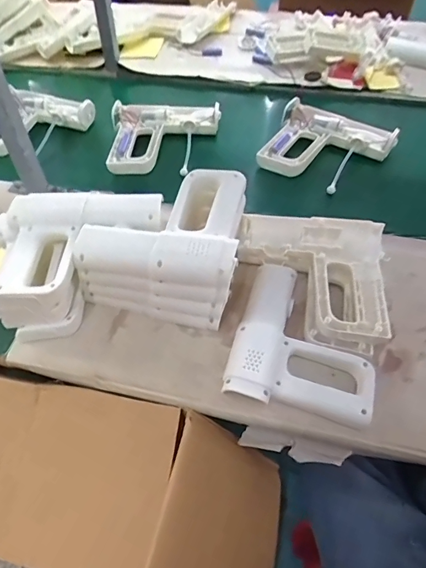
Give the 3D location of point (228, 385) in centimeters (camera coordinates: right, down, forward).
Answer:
(1.9, 12.9, 50.3)

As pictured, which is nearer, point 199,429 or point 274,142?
point 199,429

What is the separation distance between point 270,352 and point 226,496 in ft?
0.65

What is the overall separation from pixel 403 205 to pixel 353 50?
36.2 centimetres

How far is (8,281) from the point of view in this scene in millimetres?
479

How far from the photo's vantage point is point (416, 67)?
96.5 cm

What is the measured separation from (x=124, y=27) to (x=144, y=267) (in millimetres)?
898

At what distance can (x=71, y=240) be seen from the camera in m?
0.54

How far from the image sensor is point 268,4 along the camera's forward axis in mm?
1993

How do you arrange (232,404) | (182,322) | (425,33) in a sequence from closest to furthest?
(232,404) < (182,322) < (425,33)

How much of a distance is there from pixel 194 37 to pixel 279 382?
906mm

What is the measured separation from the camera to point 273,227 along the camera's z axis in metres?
0.61

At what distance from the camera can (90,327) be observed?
1.900ft

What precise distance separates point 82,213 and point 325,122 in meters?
0.53

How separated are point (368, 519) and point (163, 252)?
19.55 inches

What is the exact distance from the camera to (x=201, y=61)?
987mm

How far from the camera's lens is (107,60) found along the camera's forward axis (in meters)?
0.99

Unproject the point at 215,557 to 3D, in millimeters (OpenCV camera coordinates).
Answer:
(3, 345, 489)

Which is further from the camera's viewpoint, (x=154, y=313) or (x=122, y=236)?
(x=154, y=313)

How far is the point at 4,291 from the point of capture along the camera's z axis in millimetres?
470

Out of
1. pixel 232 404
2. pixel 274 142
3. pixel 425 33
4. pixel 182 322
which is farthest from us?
pixel 425 33

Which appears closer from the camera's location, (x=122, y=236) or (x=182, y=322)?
(x=122, y=236)

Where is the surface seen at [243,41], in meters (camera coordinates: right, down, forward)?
(0.074, -0.594, 1.037)
